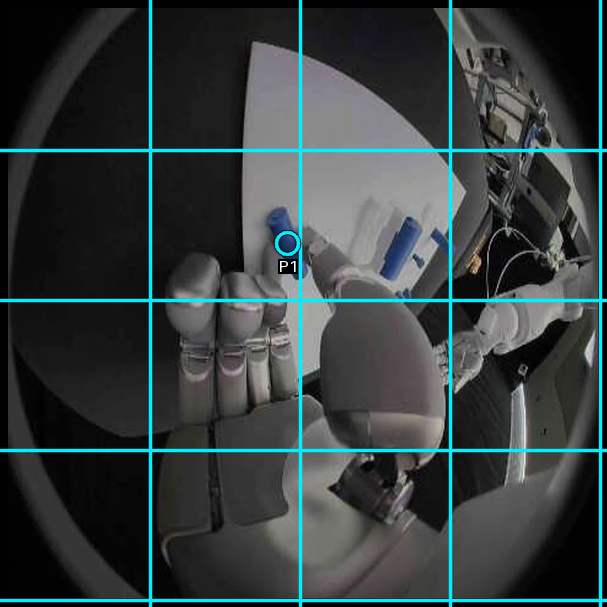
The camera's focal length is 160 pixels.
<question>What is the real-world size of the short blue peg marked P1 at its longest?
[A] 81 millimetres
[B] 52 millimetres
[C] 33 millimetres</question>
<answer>B</answer>
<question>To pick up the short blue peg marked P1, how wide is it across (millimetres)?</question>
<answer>18 millimetres</answer>
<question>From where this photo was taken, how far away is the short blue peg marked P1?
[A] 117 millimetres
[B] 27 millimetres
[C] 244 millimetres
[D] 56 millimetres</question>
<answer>A</answer>
